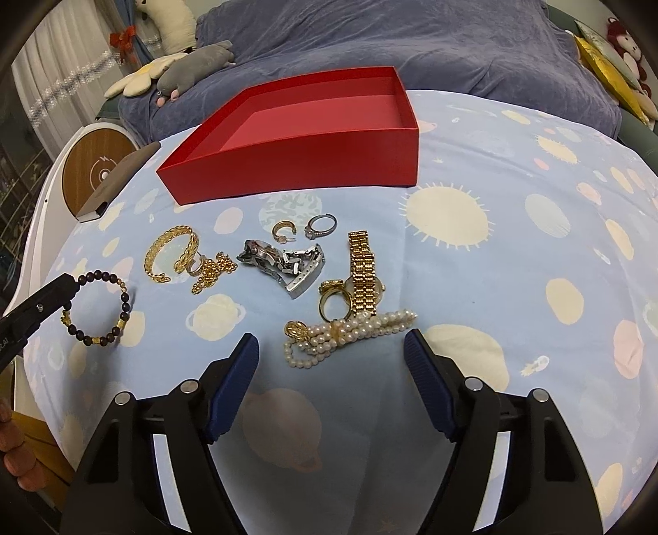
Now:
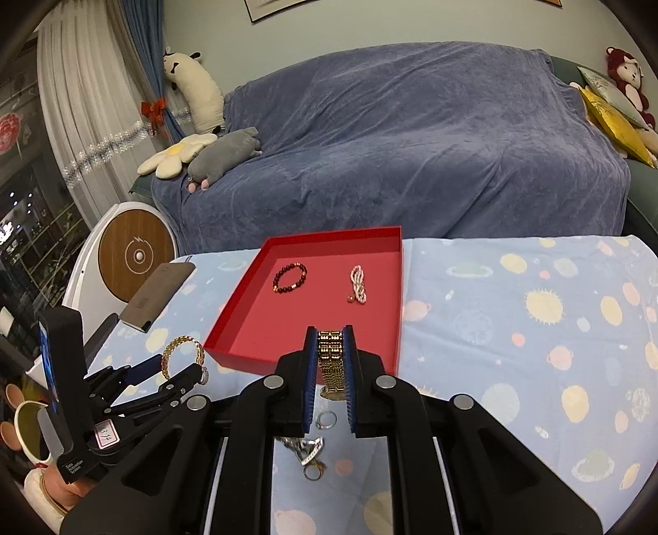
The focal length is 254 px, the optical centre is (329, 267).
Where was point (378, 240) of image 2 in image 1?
[371, 80]
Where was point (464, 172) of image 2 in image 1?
[452, 71]
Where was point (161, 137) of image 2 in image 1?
[129, 64]
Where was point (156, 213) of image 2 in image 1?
[122, 131]
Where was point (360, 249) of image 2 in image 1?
[348, 91]
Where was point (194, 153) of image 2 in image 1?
[164, 67]
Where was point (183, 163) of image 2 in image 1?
[152, 80]
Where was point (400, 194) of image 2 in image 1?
hidden
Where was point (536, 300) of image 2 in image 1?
[548, 143]
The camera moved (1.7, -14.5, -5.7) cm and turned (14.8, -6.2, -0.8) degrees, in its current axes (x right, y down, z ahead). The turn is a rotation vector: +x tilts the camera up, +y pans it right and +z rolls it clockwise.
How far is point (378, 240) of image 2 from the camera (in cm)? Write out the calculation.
In image 1: (371, 80)
Lens distortion: too large to triangulate
Depth by eye ≈ 40.2 cm
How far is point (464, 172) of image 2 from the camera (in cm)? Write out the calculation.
In image 1: (452, 71)
Lens distortion: too large to triangulate
Depth by eye ≈ 67.5 cm
